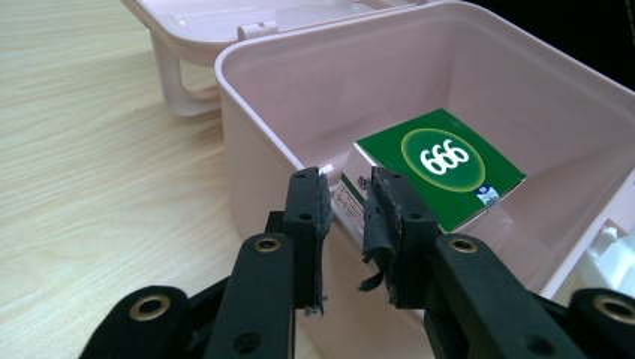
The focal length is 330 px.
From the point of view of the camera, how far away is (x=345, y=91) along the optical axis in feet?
0.755

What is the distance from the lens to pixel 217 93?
10.86 inches

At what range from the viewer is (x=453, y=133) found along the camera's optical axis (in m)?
0.216

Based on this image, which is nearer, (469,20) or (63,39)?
(469,20)

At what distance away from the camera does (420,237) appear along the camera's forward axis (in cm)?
7.5

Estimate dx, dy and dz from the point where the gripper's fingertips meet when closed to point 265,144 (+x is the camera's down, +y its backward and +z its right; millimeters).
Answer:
(-14, -2, -28)

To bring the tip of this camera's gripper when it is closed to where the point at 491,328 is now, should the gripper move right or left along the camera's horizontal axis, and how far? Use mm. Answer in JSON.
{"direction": "right", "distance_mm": 16}

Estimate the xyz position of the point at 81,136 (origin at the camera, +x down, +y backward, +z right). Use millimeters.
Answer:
(-35, -262, -191)

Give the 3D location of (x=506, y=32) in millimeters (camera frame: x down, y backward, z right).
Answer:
(-107, -234, 137)

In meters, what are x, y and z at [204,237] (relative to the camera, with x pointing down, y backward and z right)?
(0.040, -0.226, -0.079)

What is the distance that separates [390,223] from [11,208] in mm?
259

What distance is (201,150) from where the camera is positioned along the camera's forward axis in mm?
273

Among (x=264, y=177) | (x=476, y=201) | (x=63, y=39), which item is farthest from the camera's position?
(x=63, y=39)

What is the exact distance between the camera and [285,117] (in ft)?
0.682

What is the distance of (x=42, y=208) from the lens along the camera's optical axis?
0.219 meters

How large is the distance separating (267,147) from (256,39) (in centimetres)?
7.5

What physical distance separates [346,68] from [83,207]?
8.07 inches

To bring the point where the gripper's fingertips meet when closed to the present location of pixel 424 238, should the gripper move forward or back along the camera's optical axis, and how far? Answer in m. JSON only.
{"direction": "back", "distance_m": 0.036}

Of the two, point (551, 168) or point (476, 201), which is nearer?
point (476, 201)

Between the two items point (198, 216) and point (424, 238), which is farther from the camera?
point (198, 216)

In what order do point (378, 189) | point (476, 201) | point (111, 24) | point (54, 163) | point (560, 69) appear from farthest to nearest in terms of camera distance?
point (111, 24)
point (54, 163)
point (560, 69)
point (476, 201)
point (378, 189)

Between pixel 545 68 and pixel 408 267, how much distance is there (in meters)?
0.224

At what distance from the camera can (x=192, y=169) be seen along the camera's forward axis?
26.0 centimetres

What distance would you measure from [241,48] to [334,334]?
5.74 inches

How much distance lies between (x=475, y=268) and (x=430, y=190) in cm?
12.4

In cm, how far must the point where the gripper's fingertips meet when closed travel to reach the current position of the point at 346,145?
17.5

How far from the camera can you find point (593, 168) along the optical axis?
22.4 centimetres
